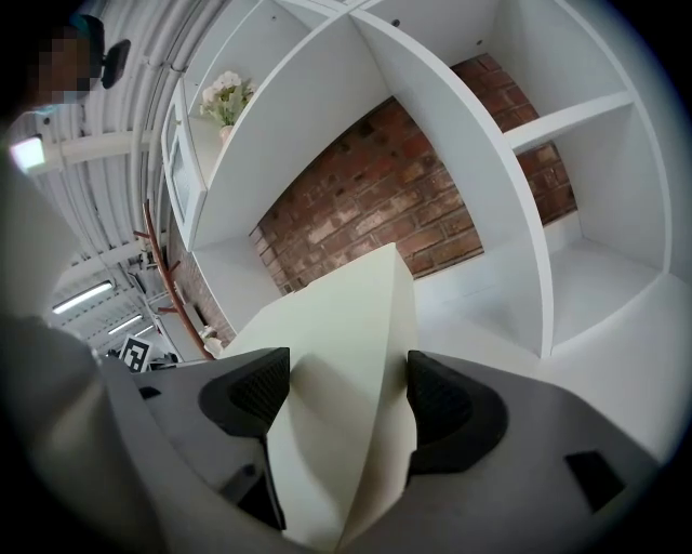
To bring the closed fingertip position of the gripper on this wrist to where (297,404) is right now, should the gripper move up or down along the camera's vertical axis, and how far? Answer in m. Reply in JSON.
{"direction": "down", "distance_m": 0.023}

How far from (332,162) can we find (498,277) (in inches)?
21.46

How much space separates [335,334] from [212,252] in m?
0.63

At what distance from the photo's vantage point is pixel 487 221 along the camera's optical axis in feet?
0.68

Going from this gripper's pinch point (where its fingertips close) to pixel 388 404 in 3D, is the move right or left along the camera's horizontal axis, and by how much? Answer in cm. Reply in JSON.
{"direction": "right", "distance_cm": 2.6}

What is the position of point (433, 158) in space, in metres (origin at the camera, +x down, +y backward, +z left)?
(-0.292, -0.336, -0.219)

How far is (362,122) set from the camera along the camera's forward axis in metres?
0.36

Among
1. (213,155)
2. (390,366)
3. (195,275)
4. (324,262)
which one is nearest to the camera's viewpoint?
(390,366)

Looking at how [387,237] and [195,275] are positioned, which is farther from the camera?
[195,275]

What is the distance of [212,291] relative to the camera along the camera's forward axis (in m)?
0.45

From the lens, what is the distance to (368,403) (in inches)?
2.37

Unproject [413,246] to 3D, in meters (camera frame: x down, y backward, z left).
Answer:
(-0.078, -0.440, -0.190)

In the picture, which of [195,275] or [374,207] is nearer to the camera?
[374,207]

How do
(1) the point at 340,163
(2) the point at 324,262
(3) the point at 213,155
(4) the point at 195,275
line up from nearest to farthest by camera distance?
1. (3) the point at 213,155
2. (1) the point at 340,163
3. (2) the point at 324,262
4. (4) the point at 195,275

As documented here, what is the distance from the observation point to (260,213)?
1.736 feet

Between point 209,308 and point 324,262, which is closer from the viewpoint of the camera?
point 324,262

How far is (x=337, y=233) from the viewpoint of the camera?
0.53 m

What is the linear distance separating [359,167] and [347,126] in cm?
12.1

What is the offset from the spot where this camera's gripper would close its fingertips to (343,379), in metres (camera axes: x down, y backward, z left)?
(0.002, 0.030, -0.005)

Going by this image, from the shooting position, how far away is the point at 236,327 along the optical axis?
0.48m

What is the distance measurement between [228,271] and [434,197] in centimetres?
70.1

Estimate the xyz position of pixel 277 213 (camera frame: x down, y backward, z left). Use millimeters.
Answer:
(-243, -612, 280)

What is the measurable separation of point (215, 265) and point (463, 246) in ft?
2.57

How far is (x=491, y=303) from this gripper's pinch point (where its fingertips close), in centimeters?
34.2

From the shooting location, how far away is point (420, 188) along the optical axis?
37.9cm

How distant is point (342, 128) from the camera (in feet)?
1.05

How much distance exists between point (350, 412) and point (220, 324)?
84.38 inches
